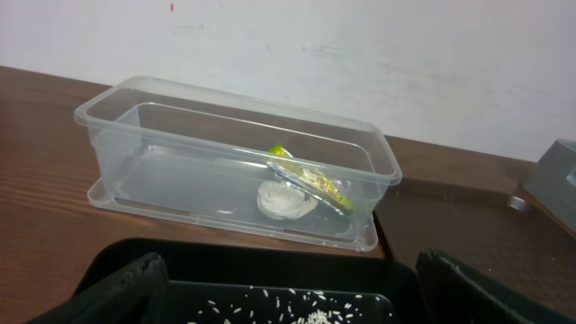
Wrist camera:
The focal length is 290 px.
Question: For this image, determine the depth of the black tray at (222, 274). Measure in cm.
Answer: 25.7 cm

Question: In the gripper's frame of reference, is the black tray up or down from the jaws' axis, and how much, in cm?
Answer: 13.0 cm down

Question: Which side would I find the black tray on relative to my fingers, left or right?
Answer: left

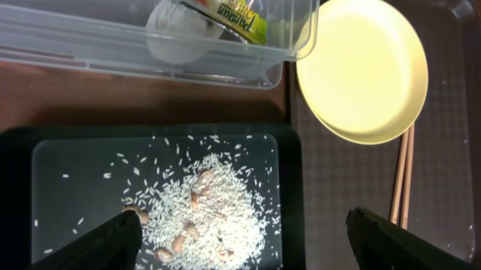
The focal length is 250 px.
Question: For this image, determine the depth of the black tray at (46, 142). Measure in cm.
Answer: 23.1 cm

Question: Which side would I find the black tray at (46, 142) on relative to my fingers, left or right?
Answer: left

